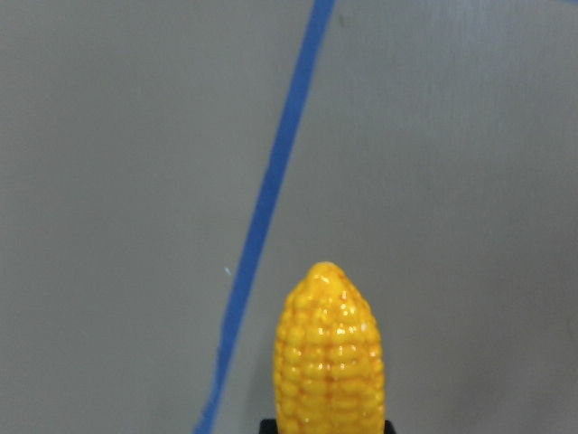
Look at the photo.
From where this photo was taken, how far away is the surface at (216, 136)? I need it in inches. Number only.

8.4

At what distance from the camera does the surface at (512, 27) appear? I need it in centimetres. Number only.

19.2

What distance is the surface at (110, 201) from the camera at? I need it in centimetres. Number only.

22.3

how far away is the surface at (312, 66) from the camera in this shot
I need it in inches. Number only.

8.1

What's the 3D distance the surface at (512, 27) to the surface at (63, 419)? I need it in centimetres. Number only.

31.1

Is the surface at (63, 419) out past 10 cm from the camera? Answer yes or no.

yes

